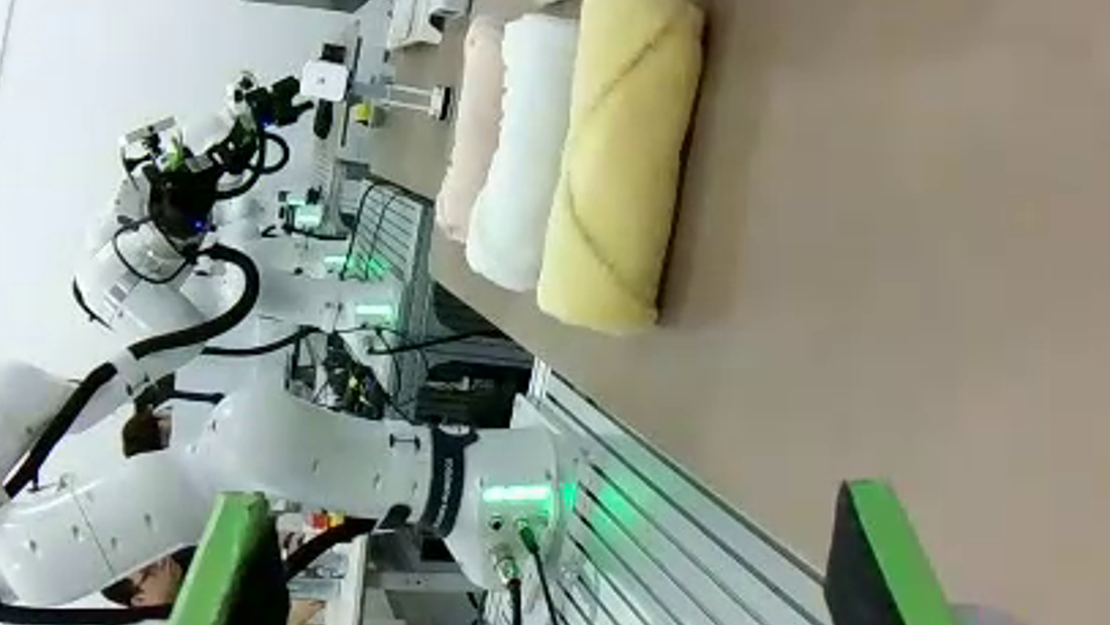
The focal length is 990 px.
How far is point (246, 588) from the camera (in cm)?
11.5
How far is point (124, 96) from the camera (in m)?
4.225
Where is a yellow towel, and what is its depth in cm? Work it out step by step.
Location: (639, 53)
Endpoints: (566, 142), (679, 160)
Size in pixels = sqrt((679 - 566)^2 + (160 - 142)^2) = 114 px
Real size ≈ 7.0 cm
Depth = focal length * real size / size in pixels = 990 * 7.0 / 114 = 60.8 cm
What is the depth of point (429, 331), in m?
2.052
